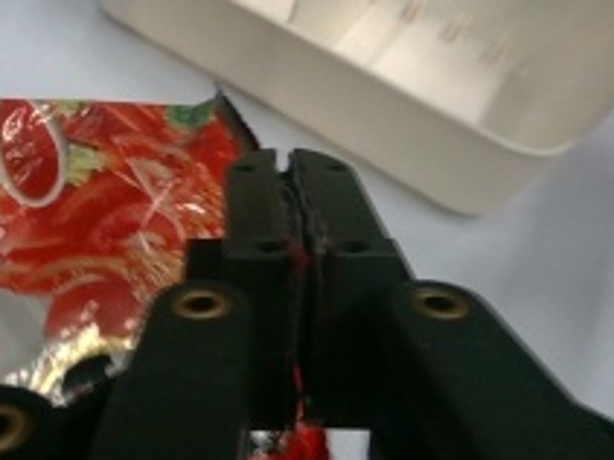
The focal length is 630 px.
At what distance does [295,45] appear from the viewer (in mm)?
244

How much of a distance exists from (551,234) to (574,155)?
0.060m

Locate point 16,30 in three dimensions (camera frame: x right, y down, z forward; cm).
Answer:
(-13.4, -9.1, 27.0)

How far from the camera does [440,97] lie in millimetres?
327

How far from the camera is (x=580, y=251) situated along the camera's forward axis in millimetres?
292

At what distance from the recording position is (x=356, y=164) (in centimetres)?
28.3

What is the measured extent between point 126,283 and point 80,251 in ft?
0.063

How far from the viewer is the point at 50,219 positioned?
191 millimetres

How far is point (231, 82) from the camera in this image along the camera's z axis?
0.924ft

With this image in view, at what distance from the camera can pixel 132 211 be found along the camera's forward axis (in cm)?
18.9

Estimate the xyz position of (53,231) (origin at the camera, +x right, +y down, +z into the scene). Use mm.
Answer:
(-78, 1, 188)

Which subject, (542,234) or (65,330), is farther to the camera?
(542,234)

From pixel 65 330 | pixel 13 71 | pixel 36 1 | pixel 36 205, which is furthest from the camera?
pixel 36 1

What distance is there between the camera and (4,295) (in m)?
0.175

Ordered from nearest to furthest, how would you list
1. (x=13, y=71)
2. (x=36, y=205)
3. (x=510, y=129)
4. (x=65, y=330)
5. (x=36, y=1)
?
(x=65, y=330) → (x=36, y=205) → (x=13, y=71) → (x=36, y=1) → (x=510, y=129)

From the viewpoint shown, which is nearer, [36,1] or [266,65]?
[266,65]

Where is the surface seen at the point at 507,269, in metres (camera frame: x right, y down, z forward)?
(0.081, 0.015, 0.273)

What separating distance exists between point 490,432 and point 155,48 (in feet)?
0.892

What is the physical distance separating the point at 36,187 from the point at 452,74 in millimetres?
228

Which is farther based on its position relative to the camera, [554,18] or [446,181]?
[554,18]

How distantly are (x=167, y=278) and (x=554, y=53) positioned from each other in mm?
243

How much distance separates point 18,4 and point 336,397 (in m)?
0.279

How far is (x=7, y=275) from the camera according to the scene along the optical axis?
7.04 inches
